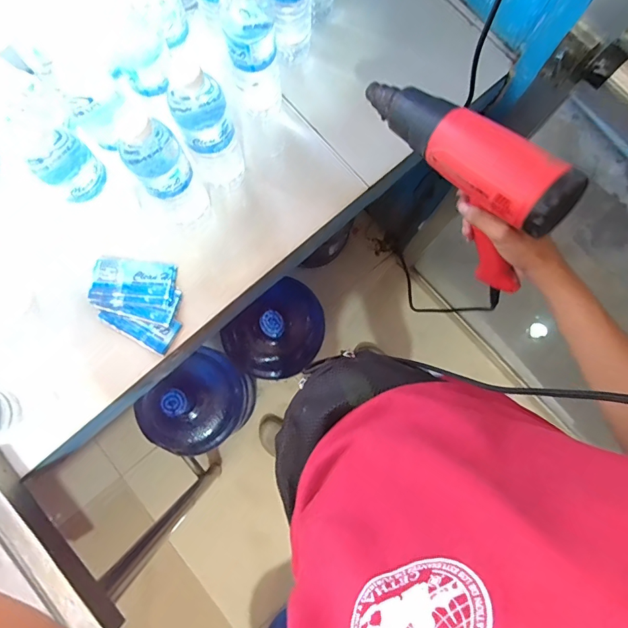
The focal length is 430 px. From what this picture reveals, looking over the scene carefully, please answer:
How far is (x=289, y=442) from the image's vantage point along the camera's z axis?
1.596ft

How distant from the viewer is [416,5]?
642 mm

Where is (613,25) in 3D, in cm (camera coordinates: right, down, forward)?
(54.0, -52.2, 77.3)

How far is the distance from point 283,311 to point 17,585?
679mm

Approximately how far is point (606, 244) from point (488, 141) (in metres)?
1.22

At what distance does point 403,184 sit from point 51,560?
1.05 m

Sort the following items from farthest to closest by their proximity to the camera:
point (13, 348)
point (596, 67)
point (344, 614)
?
point (13, 348), point (596, 67), point (344, 614)

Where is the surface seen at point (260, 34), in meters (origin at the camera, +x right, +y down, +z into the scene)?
(-0.060, -0.310, 0.471)

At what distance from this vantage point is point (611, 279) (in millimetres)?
1436

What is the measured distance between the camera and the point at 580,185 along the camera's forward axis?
39.2 centimetres

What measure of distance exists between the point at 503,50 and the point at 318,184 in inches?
13.86

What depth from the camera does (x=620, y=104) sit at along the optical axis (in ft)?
1.49

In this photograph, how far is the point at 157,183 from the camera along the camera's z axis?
450mm

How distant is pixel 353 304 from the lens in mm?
1426

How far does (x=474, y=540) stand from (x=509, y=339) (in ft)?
4.03

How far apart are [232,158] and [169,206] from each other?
10.9 centimetres

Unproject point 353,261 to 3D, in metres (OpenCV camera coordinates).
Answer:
(0.134, -0.179, 1.475)

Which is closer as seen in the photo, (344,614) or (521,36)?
(344,614)

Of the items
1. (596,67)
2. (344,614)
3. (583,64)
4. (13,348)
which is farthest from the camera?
(13,348)

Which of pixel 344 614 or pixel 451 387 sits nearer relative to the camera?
pixel 344 614

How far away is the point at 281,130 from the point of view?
2.012 ft

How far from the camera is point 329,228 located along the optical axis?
0.63 meters

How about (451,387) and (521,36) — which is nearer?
(451,387)
